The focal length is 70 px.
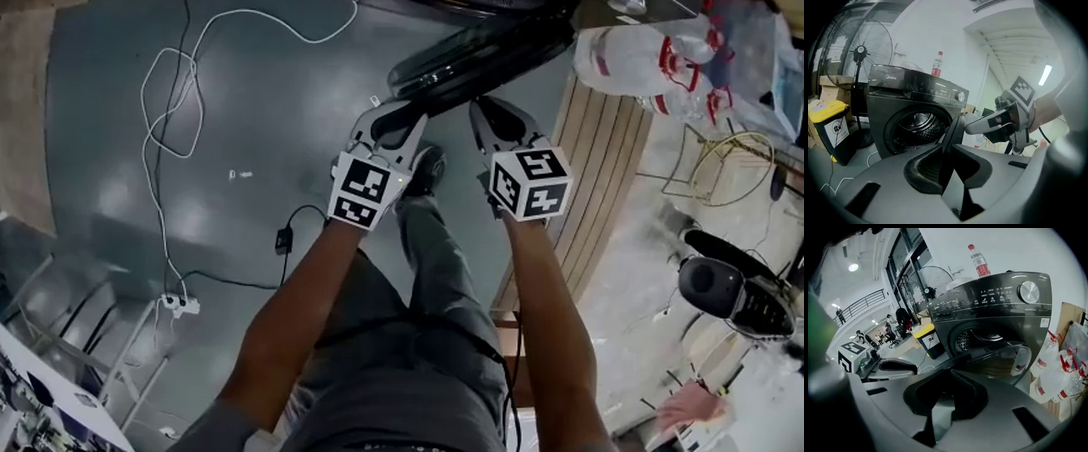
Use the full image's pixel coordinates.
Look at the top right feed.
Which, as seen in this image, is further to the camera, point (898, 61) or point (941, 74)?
point (941, 74)

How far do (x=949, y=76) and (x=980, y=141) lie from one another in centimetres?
146.2

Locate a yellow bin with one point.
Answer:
(830, 126)

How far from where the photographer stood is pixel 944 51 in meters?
0.889

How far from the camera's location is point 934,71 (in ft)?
1.335

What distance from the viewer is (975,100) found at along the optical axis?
1800 millimetres

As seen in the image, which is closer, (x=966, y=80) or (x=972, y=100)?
(x=966, y=80)

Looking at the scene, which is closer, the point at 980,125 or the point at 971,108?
the point at 980,125

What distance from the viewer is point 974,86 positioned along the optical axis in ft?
5.141

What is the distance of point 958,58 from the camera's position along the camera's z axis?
1.056 metres

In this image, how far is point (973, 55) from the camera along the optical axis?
3.900 feet

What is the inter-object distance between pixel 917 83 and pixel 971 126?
26.8 centimetres

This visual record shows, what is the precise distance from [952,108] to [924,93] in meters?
0.202

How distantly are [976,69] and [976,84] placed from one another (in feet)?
1.286

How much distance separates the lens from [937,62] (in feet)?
1.283

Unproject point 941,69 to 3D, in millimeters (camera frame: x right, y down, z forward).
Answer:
(-85, -723, 1003)

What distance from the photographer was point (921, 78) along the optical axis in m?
0.262

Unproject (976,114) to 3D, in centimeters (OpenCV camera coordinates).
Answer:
(84.6, 7.2, 179.4)
